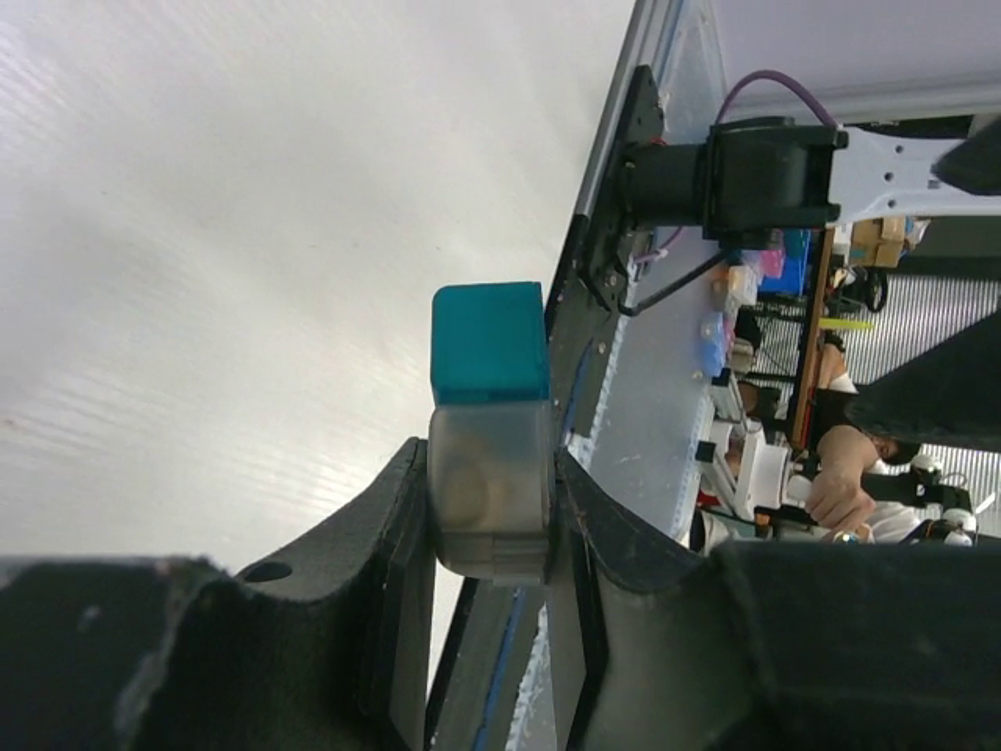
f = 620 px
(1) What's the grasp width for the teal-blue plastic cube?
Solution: roughly 23 mm
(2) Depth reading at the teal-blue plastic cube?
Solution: roughly 124 mm
